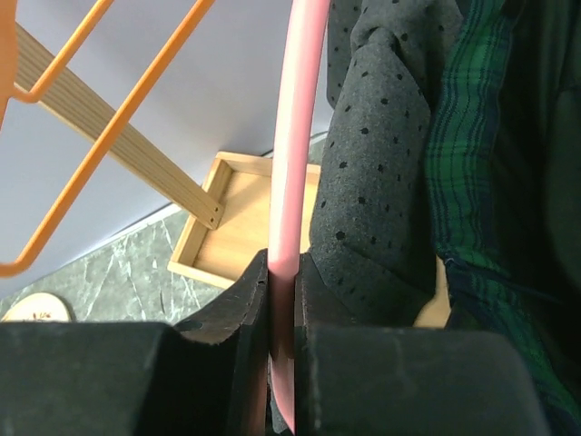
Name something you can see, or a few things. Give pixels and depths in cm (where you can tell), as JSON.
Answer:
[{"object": "grey dotted skirt", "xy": [381, 163], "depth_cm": 19.6}, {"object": "pink hanger", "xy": [295, 136]}]

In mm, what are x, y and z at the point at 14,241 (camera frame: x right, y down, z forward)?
(-525, 46, 654)

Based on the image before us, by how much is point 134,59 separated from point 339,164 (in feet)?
1.277

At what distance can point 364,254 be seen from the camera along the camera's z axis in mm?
187

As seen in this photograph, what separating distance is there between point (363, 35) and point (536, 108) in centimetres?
12.3

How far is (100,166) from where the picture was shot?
0.589 meters

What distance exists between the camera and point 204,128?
611 millimetres

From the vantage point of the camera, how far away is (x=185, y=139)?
614 millimetres

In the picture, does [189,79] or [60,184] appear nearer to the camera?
[189,79]

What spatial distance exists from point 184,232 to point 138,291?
0.521 feet

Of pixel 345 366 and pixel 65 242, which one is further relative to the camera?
pixel 65 242

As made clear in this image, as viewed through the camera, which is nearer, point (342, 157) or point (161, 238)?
point (342, 157)

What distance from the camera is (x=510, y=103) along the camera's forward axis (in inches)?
9.18

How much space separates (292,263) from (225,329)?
4.7 cm

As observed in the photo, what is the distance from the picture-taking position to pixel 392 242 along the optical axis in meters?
0.193

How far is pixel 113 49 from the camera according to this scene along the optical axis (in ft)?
1.443

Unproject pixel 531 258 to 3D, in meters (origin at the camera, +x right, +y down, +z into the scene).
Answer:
(0.145, 0.026, 0.219)

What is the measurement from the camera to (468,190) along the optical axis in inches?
7.98
